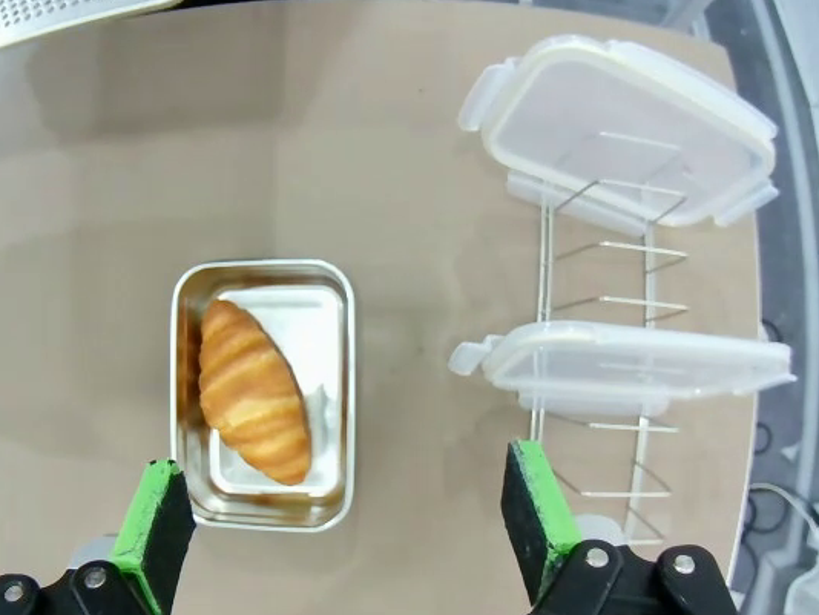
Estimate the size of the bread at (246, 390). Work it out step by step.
Physical size ~ 14.2 cm
Endpoints: (212, 303), (283, 483)
Size in pixels = sqrt((283 - 212)**2 + (483 - 303)**2) = 193 px
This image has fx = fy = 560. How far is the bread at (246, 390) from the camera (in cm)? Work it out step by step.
Distance from the camera = focal length * physical size / size in pixels = 560 * 14.2 / 193 = 41.2 cm
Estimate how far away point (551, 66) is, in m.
0.267
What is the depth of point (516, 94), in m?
0.296
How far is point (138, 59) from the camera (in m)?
0.445
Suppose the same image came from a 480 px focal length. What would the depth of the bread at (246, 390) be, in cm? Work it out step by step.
Distance from the camera = focal length * physical size / size in pixels = 480 * 14.2 / 193 = 35.3 cm
